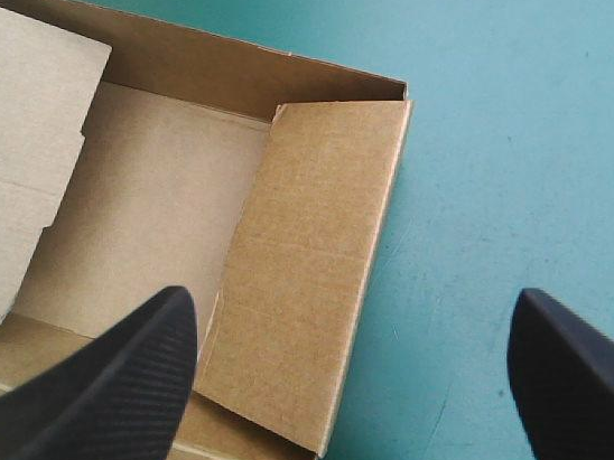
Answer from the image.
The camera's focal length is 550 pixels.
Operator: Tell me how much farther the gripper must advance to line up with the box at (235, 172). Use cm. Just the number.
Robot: 27.2
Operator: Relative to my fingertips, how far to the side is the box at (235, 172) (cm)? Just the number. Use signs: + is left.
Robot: 8.1
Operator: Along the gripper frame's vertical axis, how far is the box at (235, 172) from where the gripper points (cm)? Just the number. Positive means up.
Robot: -6.3
